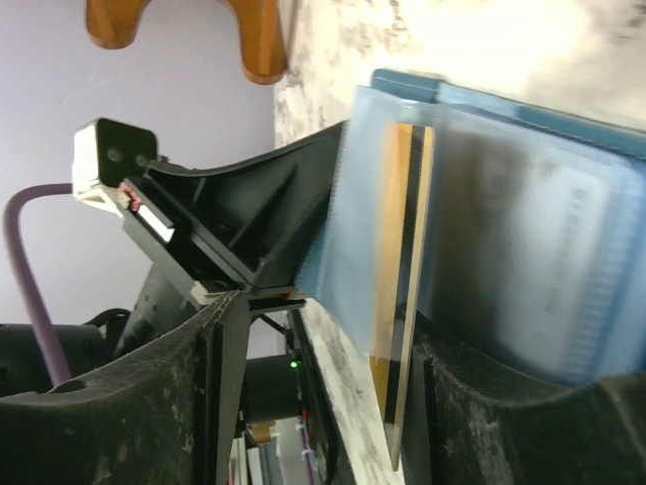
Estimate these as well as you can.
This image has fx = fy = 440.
Operator: If you measured straight from the spot at x=332, y=337 to the spot at x=78, y=328 with a ruler, what would you get? Tell me briefly.
Robot: Straight line: 171 millimeters.
Operator: Please determine whether the spot at x=267, y=292 is closer to the camera than the spot at x=351, y=86. (yes/no)
Robot: Yes.
Operator: Is it the case that the spot at x=332, y=337 lies farther from the camera than the spot at x=227, y=227? (yes/no)
Robot: Yes.
Operator: Range to the spot at x=175, y=248? Tell me briefly.
Robot: Depth: 208 millimeters.
